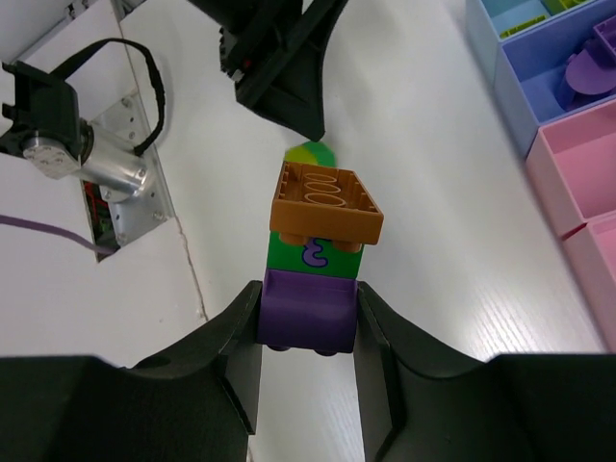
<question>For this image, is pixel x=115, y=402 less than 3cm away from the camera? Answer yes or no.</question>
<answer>No.</answer>
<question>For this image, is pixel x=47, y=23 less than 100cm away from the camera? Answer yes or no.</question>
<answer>Yes.</answer>
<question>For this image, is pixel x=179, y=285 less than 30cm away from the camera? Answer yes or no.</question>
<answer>No.</answer>
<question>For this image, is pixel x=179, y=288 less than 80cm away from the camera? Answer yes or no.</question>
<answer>Yes.</answer>
